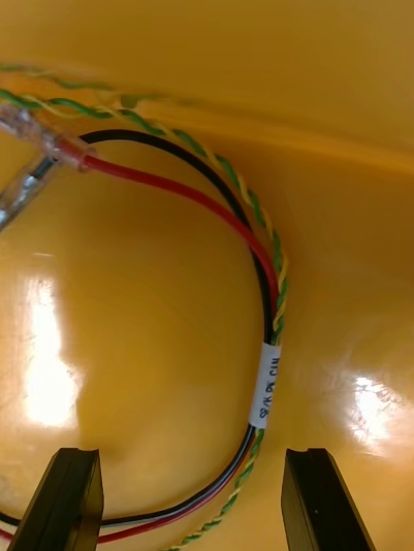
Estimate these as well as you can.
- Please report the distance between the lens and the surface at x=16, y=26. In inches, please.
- About 2.9 in
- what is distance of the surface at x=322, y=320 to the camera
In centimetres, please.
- About 9.8 cm
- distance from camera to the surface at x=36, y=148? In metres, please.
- About 0.078 m
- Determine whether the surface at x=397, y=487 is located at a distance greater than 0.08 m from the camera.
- Yes
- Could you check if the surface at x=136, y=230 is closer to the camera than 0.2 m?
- Yes
